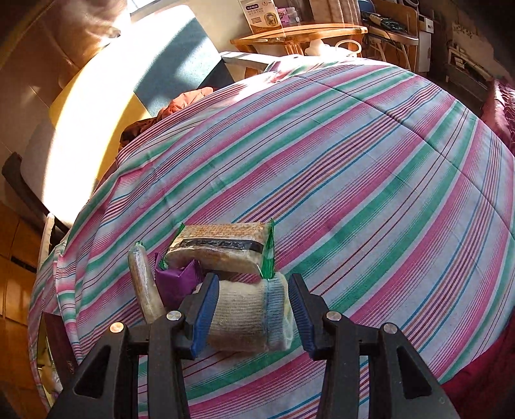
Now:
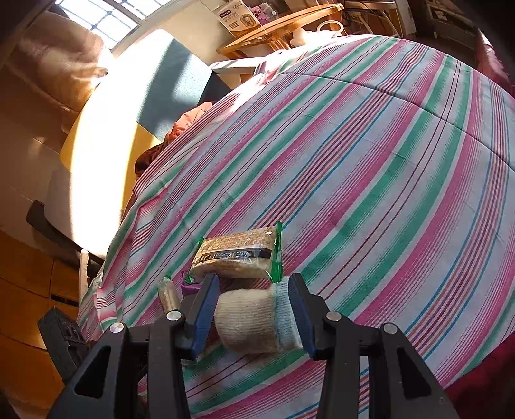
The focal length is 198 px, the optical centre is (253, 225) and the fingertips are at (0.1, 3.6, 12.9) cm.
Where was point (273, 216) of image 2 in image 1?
[266, 210]
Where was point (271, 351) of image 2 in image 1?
[255, 351]
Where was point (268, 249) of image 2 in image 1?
[260, 244]
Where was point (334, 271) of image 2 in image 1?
[325, 274]
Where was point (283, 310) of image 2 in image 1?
[275, 308]
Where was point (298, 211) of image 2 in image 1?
[293, 209]
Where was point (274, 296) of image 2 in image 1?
[265, 292]
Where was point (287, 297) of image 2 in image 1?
[280, 294]
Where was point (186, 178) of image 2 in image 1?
[175, 155]
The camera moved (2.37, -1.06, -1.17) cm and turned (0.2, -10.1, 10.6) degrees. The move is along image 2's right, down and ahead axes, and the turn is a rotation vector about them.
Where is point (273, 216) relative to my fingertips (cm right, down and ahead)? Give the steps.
In image 1: (266, 210)
Lens distortion: small
Corrected for the turn = (266, 210) rotated by (-0.2, 10.1, -10.6) degrees = (299, 205)
Disparity in x = 299 - 273 = 26 px
Pixels from centre = 299 - 253 = 46 px
Depth = (focal length × move right - pixels from centre × move ahead) / disparity = (198 × 2.37 - 46 × (-1.17)) / 26 = (469.26 - (-53.82)) / 26 = 523.08 / 26 = 20.1 cm
Right of the camera = (x - centre x) × depth / focal length = (273 - 253) × 20.1 / 198 = 2.0 cm
Down from the camera = (y - centre y) × depth / focal length = (216 - 225) × 20.1 / 198 = -0.9 cm
Offset = (right, down, depth) - fingertips = (2.0, -0.9, 20.1) - (0.1, 3.6, 12.9) = (1.9, -4.5, 7.2) cm
Would the fingertips close on that exact spot? no
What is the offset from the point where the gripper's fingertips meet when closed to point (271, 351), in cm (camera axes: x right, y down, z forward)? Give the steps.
In image 1: (255, 351)
Lens distortion: large, but it has little effect on this depth
Corrected for the turn = (255, 351) rotated by (-0.2, 10.1, -10.6) degrees = (314, 350)
Disparity in x = 314 - 271 = 43 px
Pixels from centre = 314 - 253 = 61 px
Depth = (focal length × move right - pixels from centre × move ahead) / disparity = (198 × 2.37 - 61 × (-1.17)) / 43 = (469.26 - (-71.37)) / 43 = 540.63 / 43 = 12.6 cm
Right of the camera ≈ 1.4 cm
Down from the camera ≈ 9.5 cm
Offset = (right, down, depth) - fingertips = (1.4, 9.5, 12.6) - (0.1, 3.6, 12.9) = (1.3, 5.9, -0.3) cm
Would the fingertips close on that exact spot? no
